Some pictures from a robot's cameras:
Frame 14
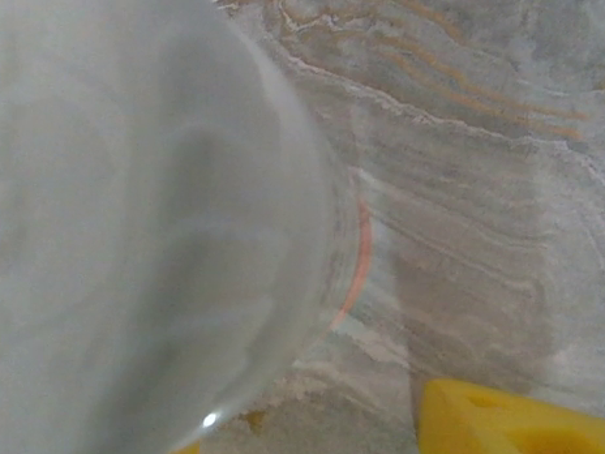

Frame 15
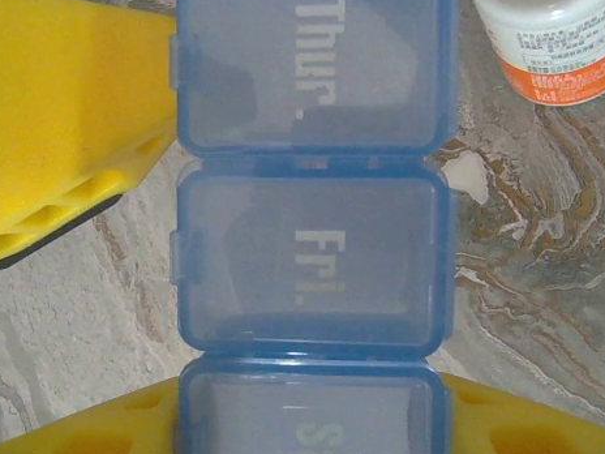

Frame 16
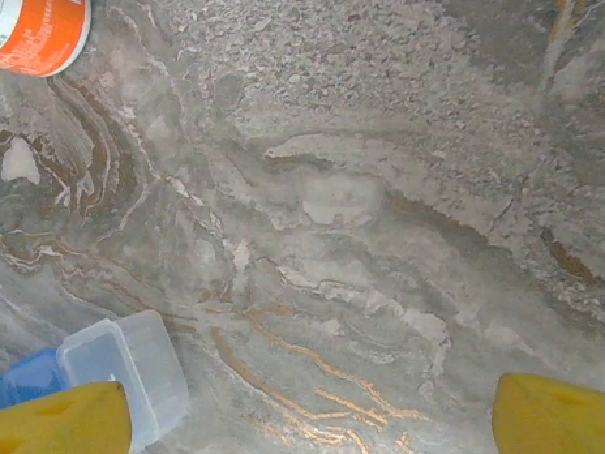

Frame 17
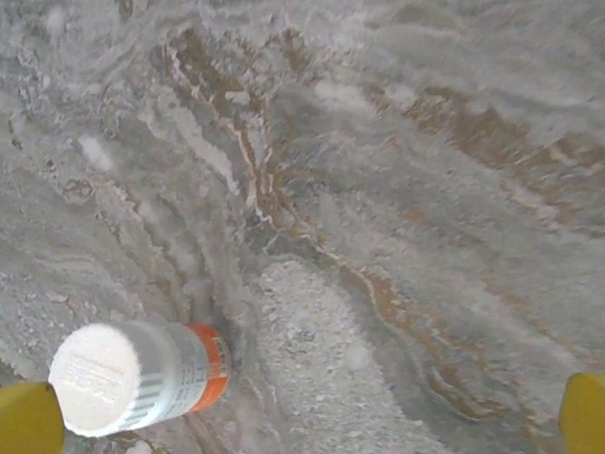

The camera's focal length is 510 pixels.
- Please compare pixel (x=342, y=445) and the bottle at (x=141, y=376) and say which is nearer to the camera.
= bottle at (x=141, y=376)
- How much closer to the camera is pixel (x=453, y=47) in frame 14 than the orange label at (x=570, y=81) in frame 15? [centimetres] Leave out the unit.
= 5.7
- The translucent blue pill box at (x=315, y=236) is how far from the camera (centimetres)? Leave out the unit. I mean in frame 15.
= 7.1
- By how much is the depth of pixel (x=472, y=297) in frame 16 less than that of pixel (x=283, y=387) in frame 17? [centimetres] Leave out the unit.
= 11.9
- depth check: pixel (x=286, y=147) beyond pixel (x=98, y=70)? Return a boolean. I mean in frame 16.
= false
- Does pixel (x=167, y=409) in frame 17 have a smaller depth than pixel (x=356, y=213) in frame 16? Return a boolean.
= false
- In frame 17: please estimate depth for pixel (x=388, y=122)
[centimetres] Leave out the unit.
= 26.6
